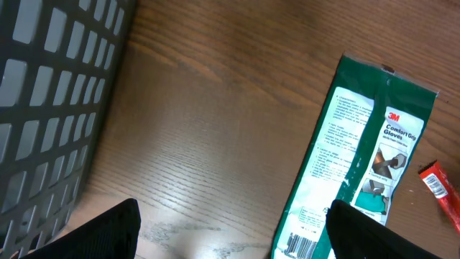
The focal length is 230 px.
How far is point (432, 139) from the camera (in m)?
0.309
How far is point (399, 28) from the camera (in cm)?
29.4
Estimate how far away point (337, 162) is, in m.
0.293
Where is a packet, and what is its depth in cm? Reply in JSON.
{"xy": [371, 124], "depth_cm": 29.0}
